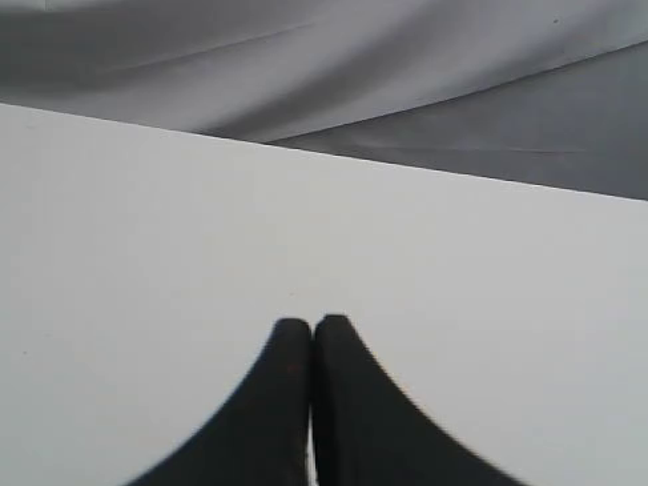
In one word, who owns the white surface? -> Unknown
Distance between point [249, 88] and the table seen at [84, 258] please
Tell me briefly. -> It comes to 71.4 centimetres.
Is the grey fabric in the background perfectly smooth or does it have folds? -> The grey fabric has soft folds in it.
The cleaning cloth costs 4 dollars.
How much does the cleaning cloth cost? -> The cleaning cloth costs 4 dollars.
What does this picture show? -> The two dark tips of a gripper reach over a plain white surface, with grey fabric behind it.
